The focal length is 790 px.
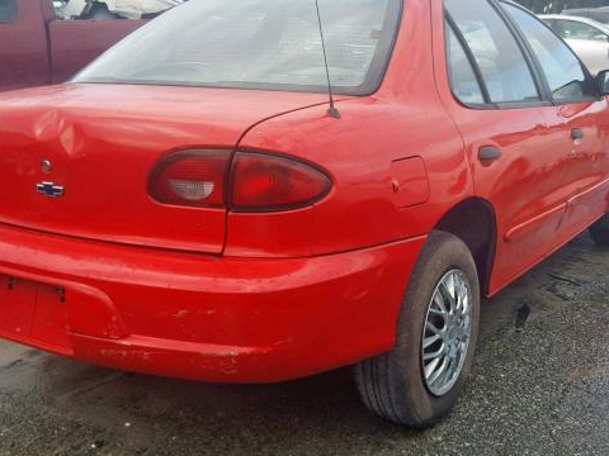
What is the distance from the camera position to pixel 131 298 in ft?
7.04

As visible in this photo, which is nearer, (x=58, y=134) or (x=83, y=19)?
(x=58, y=134)

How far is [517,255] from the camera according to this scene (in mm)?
3292

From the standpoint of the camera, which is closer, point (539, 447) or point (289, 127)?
point (289, 127)

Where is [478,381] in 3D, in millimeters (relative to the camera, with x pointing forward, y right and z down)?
(3092, 673, 596)

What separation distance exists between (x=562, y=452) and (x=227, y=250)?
130 centimetres

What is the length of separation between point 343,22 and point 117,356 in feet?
4.87

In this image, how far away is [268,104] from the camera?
2338 millimetres

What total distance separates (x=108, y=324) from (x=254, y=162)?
2.01 feet

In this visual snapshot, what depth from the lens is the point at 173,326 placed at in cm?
213

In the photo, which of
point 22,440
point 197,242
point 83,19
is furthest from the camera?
point 83,19

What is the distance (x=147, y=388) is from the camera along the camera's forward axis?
294cm

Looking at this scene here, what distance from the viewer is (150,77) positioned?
2799mm

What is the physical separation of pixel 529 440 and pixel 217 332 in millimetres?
1194

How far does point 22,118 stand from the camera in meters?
2.37

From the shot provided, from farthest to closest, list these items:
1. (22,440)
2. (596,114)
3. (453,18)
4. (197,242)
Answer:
1. (596,114)
2. (453,18)
3. (22,440)
4. (197,242)

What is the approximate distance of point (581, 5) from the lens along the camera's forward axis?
230ft

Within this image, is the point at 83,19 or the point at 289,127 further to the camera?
the point at 83,19

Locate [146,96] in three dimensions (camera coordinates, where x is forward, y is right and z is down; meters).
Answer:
(2.45, -0.50, -0.41)

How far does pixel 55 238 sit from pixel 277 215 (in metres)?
0.72

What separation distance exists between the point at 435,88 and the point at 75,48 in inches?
168

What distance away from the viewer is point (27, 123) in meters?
2.35

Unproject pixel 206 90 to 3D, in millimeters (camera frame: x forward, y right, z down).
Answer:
(2554, -321, -450)
